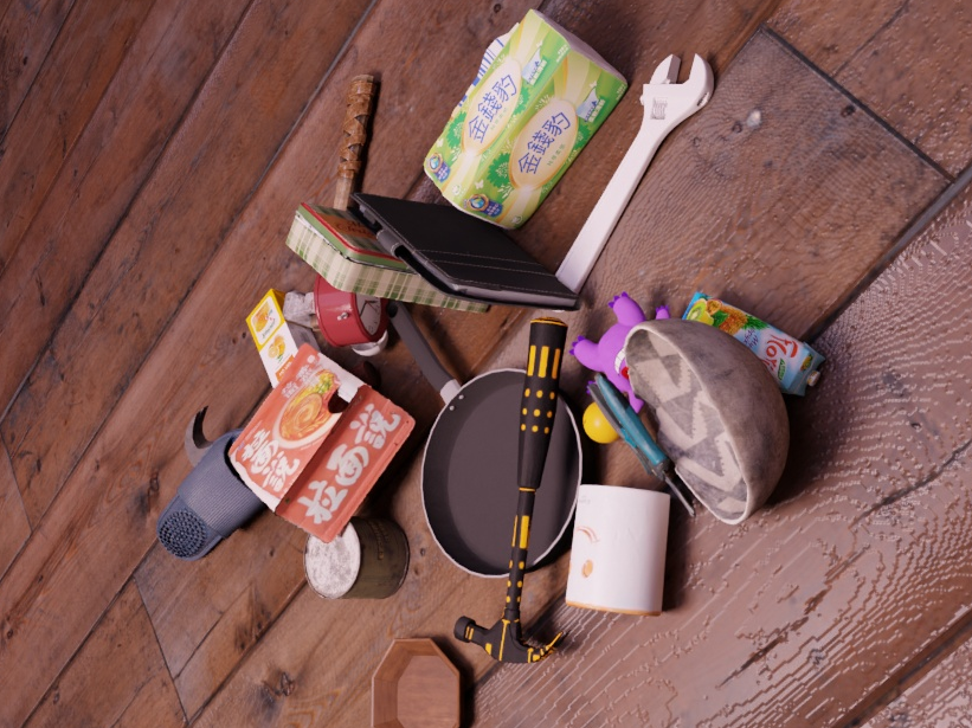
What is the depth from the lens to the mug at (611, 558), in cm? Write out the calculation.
Edge pixels: (626, 487), (612, 612)
Real span across the view ≈ 11.0 cm
Apparent span = √((626 - 612)² + (612 - 487)²) = 126 px
Focal length ≈ 1090 px
Distance from the camera = focal length · real span / apparent span = 1090 · 11.0 / 126 = 95.2 cm
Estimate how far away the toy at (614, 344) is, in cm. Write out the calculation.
Edge pixels: (667, 307), (607, 378)
Real span across the view ≈ 8.4 cm
Apparent span = √((667 - 607)² + (378 - 307)²) = 93 px
Distance from the camera = focal length · real span / apparent span = 1090 · 8.4 / 93 = 98.5 cm
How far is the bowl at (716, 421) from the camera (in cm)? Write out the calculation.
Edge pixels: (650, 320), (749, 518)
Real span across the view ≈ 17.8 cm
Apparent span = √((749 - 650)² + (518 - 320)²) = 221 px
Distance from the camera = focal length · real span / apparent span = 1090 · 17.8 / 221 = 87.8 cm
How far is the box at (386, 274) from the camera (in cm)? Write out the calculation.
Edge pixels: (304, 202), (467, 312)
Real span across the view ≈ 19.9 cm
Apparent span = √((467 - 304)² + (312 - 202)²) = 197 px
Distance from the camera = focal length · real span / apparent span = 1090 · 19.9 / 197 = 110.1 cm
